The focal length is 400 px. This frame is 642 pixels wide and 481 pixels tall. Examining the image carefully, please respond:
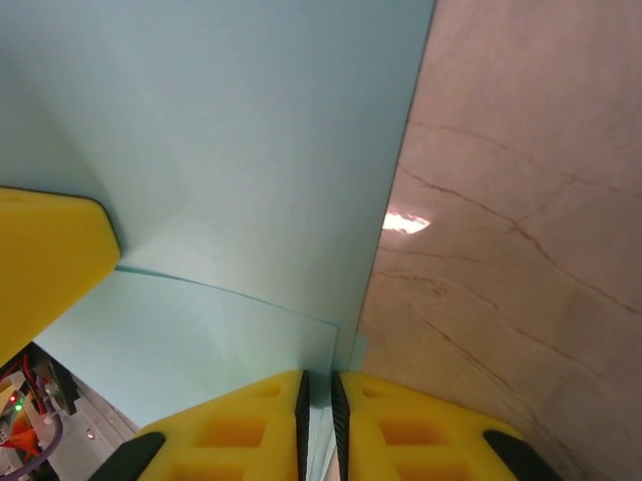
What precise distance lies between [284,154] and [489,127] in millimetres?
35

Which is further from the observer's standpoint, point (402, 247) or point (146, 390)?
point (146, 390)

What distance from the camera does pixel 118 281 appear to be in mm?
119

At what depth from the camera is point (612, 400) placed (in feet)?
0.179

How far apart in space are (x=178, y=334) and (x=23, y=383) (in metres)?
0.376

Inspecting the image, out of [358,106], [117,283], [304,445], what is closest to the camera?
[358,106]

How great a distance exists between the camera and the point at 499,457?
0.055m

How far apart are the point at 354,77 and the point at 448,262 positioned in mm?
32

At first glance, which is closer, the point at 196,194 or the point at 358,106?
the point at 358,106

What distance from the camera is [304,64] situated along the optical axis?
0.207 ft

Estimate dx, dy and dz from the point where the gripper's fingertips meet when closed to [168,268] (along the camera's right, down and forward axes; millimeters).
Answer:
(-40, -28, 11)

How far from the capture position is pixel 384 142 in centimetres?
6.2

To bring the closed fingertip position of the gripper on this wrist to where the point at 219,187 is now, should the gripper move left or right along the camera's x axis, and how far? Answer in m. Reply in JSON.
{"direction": "left", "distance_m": 0.022}

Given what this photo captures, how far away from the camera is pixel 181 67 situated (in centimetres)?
7.5

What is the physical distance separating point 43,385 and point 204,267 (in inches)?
13.97

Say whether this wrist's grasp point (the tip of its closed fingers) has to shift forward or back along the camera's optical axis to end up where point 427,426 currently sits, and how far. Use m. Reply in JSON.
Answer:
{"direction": "back", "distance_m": 0.024}

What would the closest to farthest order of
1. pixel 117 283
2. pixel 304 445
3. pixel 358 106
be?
pixel 358 106, pixel 304 445, pixel 117 283

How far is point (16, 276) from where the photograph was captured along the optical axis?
7.1cm

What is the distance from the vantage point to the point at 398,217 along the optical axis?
0.066 m

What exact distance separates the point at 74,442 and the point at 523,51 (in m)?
0.480

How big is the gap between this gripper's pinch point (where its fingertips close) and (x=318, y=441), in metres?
0.018

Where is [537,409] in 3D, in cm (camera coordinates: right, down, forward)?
(3.5, 2.7, 6.2)

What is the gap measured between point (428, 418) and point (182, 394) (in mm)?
88

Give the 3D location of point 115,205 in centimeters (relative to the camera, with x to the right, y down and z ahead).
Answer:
(-5.3, -0.9, 10.3)

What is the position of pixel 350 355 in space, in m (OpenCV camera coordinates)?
(0.007, 0.025, 0.085)

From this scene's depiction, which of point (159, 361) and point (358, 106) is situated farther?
point (159, 361)

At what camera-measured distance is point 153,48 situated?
0.249 ft
